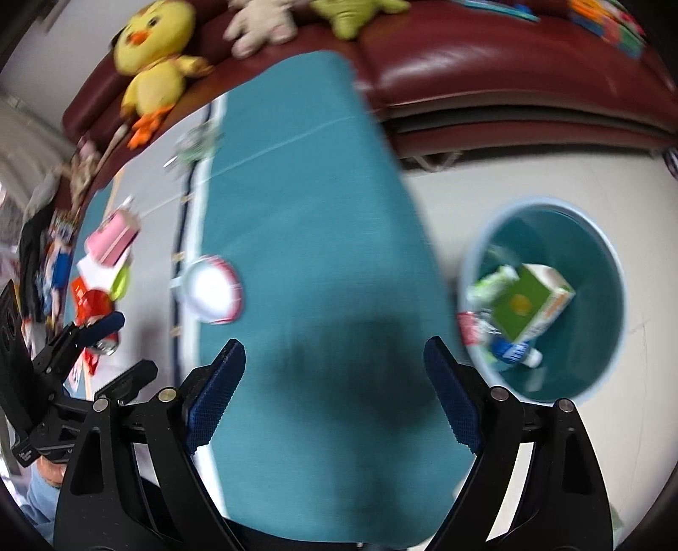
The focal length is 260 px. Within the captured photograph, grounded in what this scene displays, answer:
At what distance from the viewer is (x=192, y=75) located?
587mm

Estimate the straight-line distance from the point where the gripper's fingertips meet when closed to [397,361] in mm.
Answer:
67

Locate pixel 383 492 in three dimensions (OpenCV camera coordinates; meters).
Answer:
(0.037, 0.165, 0.143)

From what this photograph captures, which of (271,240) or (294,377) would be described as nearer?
(294,377)

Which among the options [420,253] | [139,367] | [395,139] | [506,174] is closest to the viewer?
[139,367]

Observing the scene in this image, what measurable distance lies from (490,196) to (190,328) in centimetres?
80.5

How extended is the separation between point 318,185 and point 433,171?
0.64m

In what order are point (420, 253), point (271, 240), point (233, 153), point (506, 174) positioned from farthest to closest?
1. point (506, 174)
2. point (233, 153)
3. point (271, 240)
4. point (420, 253)

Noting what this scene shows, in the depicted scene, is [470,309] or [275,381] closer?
[275,381]

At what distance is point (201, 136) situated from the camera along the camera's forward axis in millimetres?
313

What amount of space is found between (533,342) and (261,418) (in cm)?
41.3

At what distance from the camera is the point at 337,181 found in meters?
0.23

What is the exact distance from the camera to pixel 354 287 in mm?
198

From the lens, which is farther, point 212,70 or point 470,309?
point 212,70

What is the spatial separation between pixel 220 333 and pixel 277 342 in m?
0.07

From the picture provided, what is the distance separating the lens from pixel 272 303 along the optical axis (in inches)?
8.55

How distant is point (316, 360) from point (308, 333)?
0.073 ft

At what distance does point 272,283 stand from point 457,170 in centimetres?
74.4

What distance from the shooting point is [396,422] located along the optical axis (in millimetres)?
160

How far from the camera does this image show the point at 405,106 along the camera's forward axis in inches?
17.58

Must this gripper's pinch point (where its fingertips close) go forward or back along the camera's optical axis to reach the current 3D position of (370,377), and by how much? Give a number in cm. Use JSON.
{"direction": "forward", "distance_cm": 4.6}

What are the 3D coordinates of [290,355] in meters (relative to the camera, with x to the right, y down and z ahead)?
(-0.035, 0.065, 0.199)

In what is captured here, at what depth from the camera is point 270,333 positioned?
210 millimetres

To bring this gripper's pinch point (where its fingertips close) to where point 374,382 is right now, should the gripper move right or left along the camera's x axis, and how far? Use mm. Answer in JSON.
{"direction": "right", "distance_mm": 27}

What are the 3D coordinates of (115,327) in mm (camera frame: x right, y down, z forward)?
(-210, 51, 180)

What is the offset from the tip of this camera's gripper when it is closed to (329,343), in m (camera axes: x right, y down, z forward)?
(-0.005, 0.016, 0.063)

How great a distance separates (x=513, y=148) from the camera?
67.0cm
